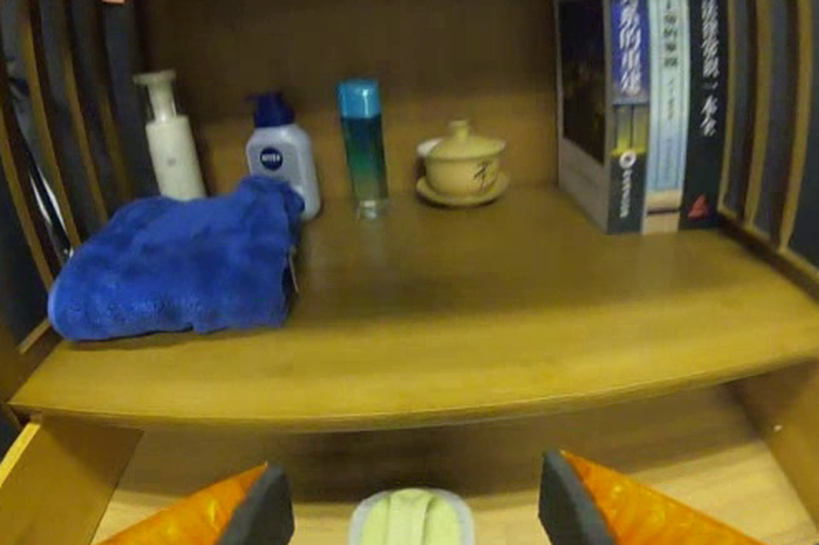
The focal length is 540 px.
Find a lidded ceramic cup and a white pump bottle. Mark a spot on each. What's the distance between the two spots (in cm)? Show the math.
Lidded ceramic cup: at (463, 166), depth ~ 48.5 cm
White pump bottle: at (169, 136), depth ~ 46.3 cm
Gap across the image ~ 27.6 cm
Depth gap = 48.5 - 46.3 = 2.2 cm
Straight-line distance = sqrt(gap across the image**2 + depth gap**2) = sqrt(27.6**2 + 2.2**2) = 27.7 cm
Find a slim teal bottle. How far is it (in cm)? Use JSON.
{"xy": [362, 143], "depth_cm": 48.2}
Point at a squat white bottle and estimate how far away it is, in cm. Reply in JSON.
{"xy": [281, 159], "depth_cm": 48.7}
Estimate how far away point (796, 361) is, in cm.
26.2
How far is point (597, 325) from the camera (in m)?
0.315
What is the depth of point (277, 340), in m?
0.328
